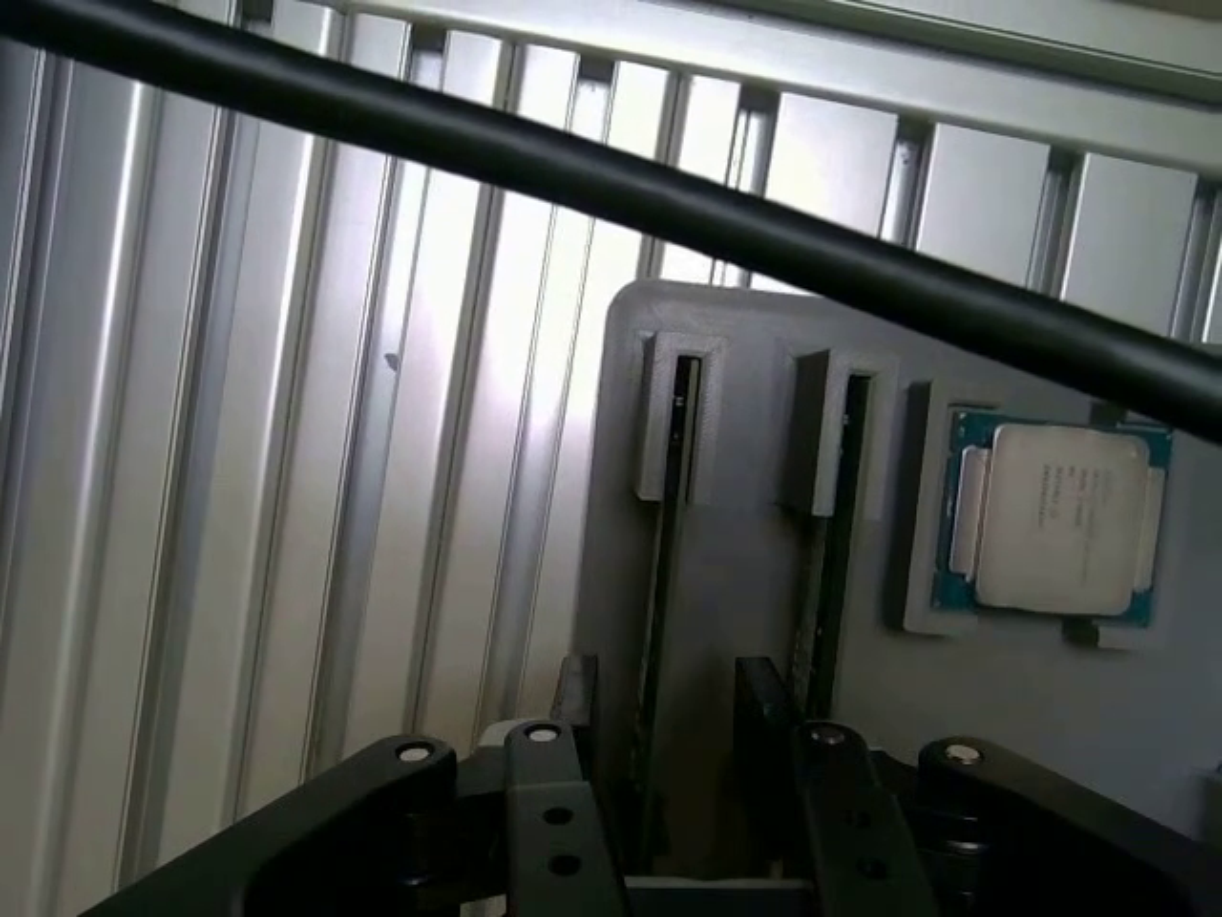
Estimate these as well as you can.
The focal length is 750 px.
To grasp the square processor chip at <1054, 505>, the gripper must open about 51 millimetres.
